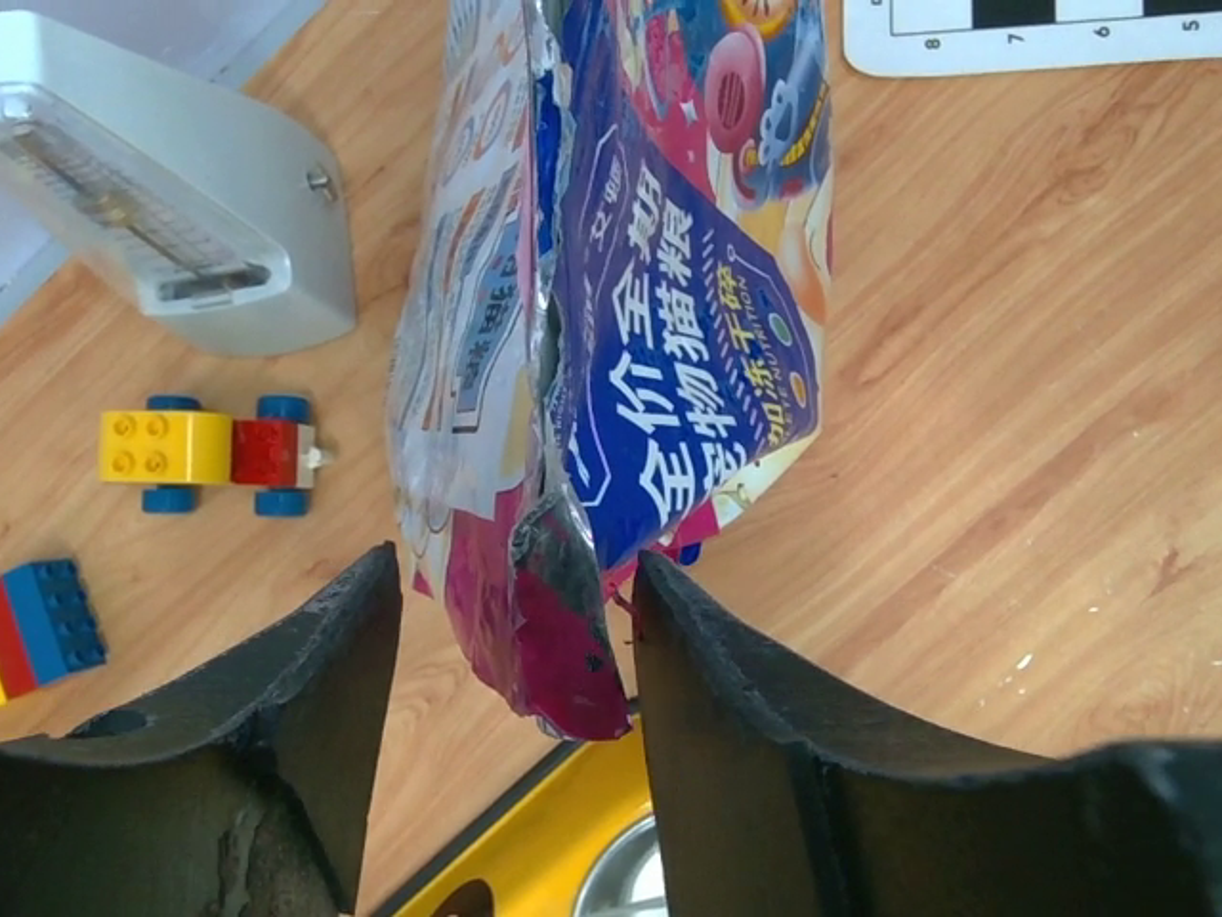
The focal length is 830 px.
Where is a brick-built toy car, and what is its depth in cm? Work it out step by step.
Location: (172, 447)
Opposite edges: (99, 453), (327, 457)
Span in pixels = √((327 − 99)² + (457 − 453)²) = 228 px
Real span ≈ 10.2 cm
Depth = focal length × real span / span in pixels = 830 × 10.2 / 228 = 37.1 cm
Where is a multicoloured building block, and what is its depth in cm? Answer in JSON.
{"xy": [4, 639], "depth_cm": 43.1}
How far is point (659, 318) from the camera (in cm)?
19.7
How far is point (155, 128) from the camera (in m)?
0.30
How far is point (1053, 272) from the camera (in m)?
0.38
